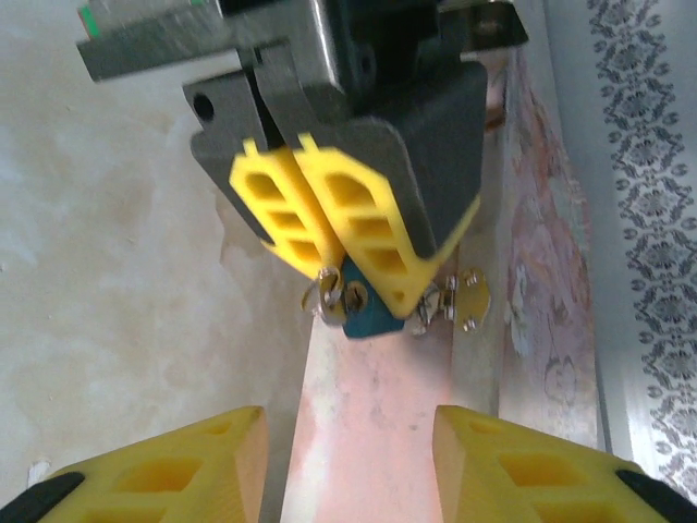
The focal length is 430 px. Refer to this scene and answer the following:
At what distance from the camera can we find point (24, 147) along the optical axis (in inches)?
6.32

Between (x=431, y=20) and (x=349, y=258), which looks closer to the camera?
(x=431, y=20)

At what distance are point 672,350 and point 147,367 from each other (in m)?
0.524

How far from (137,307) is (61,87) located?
3.71 inches

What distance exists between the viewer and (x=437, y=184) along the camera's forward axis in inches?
3.58

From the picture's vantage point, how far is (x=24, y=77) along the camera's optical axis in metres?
0.164

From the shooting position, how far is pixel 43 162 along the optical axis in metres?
0.164

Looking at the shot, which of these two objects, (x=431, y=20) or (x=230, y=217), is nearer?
(x=431, y=20)

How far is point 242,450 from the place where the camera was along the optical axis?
73 mm

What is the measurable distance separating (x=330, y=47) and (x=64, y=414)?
162 millimetres

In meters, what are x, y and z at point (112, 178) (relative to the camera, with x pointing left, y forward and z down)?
(0.099, 0.179, -0.037)

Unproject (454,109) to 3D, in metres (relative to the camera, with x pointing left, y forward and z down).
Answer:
(-0.023, 0.093, -0.034)

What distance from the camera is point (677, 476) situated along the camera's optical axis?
45.4 cm

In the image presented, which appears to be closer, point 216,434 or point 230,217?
point 216,434

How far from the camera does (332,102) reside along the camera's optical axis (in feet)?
0.242

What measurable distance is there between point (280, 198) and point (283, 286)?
0.125 meters

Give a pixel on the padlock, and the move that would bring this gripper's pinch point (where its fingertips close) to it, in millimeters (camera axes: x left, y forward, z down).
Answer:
(362, 314), offset (-3, 28, -22)

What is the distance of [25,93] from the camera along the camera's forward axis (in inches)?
6.43
